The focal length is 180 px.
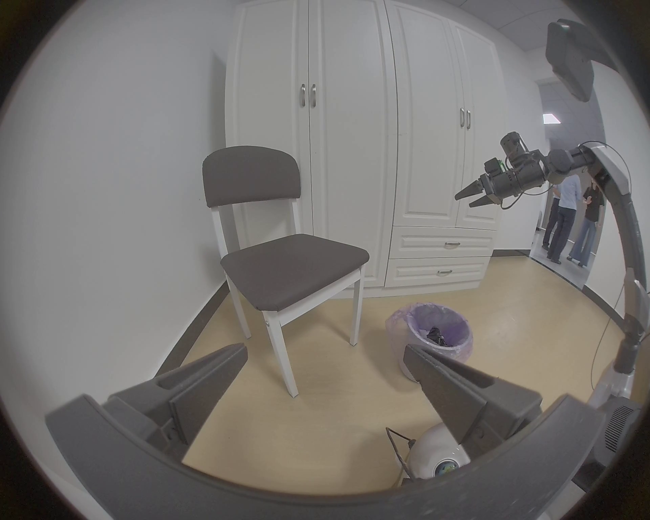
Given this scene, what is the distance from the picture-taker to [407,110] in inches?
23.78

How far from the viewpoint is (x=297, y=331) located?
0.804 m

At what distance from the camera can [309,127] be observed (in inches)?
25.55

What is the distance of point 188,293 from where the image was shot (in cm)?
71.4

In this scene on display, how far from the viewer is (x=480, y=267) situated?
953mm

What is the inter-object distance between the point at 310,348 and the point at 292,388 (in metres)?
0.232

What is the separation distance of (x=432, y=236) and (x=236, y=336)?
113.8 cm

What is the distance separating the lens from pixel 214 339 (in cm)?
72.7

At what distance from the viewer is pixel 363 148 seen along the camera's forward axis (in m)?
0.691

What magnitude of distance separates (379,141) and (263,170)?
522 millimetres

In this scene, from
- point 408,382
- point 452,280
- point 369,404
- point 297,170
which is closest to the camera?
point 369,404

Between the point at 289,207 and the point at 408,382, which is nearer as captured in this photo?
the point at 408,382

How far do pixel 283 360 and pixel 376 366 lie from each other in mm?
403

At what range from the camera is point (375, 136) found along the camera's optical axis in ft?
2.188

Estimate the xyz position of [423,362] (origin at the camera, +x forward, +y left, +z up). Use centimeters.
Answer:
(6.7, -4.5, -4.7)

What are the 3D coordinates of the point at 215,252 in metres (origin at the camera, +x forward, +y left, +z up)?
(0.962, 0.659, 0.048)

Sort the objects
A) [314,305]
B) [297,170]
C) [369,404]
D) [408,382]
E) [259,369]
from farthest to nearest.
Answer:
[297,170], [259,369], [408,382], [369,404], [314,305]

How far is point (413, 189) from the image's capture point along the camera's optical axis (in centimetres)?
76.5

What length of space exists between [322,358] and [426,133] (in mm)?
1122

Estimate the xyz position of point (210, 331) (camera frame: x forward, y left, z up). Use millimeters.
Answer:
(768, 587, -366)

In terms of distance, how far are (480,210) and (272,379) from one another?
4.462 feet

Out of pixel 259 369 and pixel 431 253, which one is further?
pixel 431 253

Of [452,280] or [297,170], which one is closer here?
[297,170]
